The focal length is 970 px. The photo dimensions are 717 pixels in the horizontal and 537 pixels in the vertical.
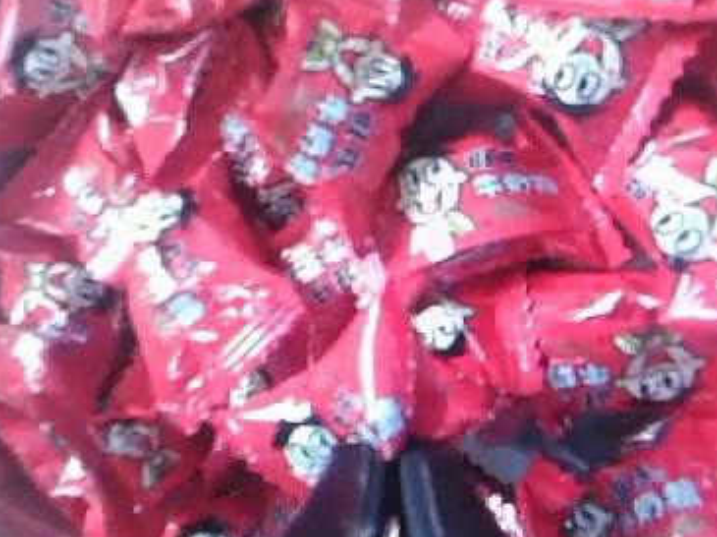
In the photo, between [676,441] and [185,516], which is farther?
[185,516]

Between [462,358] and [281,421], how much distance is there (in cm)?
2.8

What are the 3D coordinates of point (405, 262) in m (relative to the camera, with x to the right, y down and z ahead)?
(0.007, -0.001, 0.142)

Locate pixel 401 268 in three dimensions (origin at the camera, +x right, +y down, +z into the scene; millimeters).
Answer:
(6, 0, 143)

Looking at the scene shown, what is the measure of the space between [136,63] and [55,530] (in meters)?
0.082

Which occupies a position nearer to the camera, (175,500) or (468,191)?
(468,191)

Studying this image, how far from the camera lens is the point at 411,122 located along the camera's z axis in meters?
0.141

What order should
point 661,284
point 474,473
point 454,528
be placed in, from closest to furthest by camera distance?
point 454,528 → point 661,284 → point 474,473

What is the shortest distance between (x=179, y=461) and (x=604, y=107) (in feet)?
0.290

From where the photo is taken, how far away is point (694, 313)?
0.123m

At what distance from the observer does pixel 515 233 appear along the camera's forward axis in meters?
0.137

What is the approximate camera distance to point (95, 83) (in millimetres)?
165

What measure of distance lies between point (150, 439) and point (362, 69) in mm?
71

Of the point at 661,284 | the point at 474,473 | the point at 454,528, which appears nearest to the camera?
the point at 454,528

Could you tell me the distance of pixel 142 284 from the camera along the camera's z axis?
0.148 m

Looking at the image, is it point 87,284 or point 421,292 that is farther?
point 87,284

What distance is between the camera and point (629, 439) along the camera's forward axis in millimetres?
144

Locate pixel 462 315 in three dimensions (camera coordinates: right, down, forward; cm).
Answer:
(1.5, 0.7, 14.3)

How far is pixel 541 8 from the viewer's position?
5.23 inches

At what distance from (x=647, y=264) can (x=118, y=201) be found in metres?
0.087

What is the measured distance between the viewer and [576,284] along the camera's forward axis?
139mm

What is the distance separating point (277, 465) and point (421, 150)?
50 millimetres

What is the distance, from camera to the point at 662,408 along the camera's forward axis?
0.141 meters
